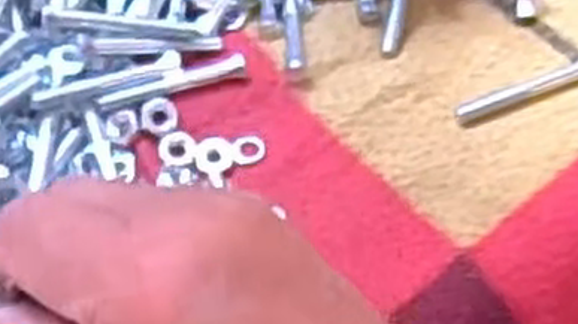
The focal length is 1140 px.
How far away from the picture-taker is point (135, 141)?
0.43 meters

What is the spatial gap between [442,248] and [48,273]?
177 millimetres

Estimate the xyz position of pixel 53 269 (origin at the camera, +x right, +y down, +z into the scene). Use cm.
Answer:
(-5.5, 2.5, 26.6)

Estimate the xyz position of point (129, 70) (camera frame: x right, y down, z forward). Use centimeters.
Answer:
(-6.1, -3.5, 43.5)

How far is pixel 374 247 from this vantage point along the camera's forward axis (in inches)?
16.05

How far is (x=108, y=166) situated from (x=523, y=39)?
16.9cm

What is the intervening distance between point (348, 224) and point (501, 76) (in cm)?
8.7

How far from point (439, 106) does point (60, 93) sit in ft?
0.47

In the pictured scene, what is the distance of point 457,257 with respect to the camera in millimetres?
402

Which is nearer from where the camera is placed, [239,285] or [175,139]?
[239,285]

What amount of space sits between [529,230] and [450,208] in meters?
0.03

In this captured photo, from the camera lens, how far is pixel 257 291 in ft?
0.87

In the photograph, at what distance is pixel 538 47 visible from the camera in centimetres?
44.9

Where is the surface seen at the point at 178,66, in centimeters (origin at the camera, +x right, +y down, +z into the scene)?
(-4.2, -3.7, 43.6)

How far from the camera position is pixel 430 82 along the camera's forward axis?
1.449 feet

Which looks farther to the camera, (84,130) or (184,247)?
(84,130)

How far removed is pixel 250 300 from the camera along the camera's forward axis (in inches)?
10.31

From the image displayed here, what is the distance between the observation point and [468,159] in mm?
425

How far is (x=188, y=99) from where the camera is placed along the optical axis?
43.6 centimetres

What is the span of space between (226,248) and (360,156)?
0.17 m

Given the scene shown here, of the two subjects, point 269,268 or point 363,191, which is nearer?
point 269,268
